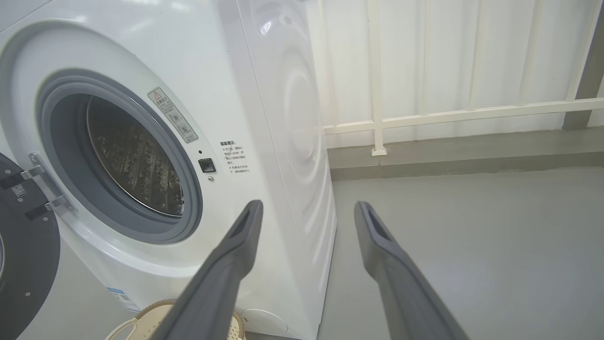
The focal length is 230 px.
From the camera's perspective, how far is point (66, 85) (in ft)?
1.091

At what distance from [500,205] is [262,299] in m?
0.877

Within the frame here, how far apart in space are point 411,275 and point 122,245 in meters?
0.643

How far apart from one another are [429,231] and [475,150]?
539 mm

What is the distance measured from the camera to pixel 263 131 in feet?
1.034

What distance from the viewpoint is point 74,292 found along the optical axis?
85.0 cm

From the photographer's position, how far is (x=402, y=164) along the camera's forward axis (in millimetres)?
1065

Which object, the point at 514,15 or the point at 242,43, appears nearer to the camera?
the point at 242,43

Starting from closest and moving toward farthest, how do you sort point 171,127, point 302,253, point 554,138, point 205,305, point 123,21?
point 205,305 → point 123,21 → point 171,127 → point 302,253 → point 554,138

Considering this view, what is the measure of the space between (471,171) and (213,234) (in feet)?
3.579

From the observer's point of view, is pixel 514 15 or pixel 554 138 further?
pixel 554 138

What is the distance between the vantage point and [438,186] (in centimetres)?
98.7

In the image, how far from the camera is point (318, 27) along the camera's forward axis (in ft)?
3.313

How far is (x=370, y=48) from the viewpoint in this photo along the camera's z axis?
3.310 ft

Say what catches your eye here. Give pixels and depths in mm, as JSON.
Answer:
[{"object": "machine", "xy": [307, 209], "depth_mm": 500}, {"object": "white railing", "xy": [448, 115], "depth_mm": 1049}]

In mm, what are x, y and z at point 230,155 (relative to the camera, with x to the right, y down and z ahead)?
(-94, -45, 309)

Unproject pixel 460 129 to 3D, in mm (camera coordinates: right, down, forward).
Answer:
(792, -298, 1136)

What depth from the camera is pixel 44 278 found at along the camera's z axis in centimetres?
45.1
